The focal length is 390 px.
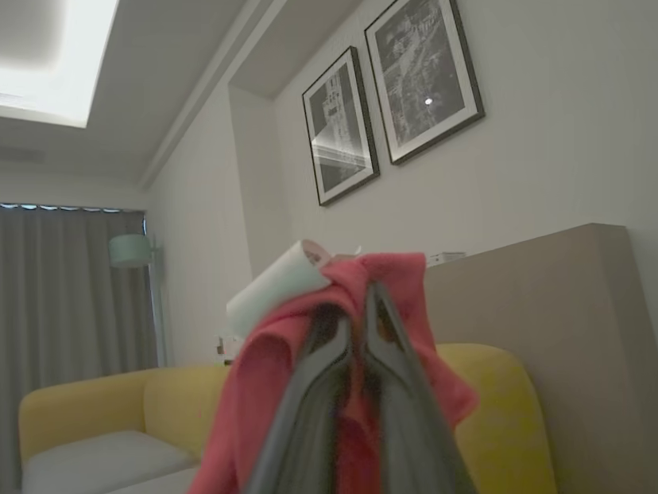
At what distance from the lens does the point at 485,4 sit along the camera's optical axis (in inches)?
51.30

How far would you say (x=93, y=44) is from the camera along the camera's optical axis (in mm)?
2026

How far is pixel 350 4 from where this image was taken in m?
1.81

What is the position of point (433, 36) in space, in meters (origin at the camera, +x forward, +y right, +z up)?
(1.426, 0.386, 0.771)

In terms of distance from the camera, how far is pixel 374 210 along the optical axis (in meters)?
1.70

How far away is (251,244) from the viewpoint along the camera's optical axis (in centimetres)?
205.1

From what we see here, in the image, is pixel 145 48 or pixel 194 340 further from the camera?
pixel 194 340

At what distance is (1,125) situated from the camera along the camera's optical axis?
265.2 centimetres

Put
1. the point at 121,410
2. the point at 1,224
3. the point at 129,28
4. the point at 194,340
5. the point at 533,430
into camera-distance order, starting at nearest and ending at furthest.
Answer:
the point at 533,430
the point at 129,28
the point at 121,410
the point at 194,340
the point at 1,224

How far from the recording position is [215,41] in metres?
2.24

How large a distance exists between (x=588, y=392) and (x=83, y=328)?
343.7 cm

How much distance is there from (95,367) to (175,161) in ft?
5.66

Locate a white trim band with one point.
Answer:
[278, 286]

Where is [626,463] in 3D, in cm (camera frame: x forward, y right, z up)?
(70.5, 59.7, -43.5)

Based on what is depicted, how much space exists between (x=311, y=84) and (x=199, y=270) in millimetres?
1341

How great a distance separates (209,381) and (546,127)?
1.57 metres

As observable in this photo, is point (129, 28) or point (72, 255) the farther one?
point (72, 255)

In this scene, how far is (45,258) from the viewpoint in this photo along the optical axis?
122.46 inches
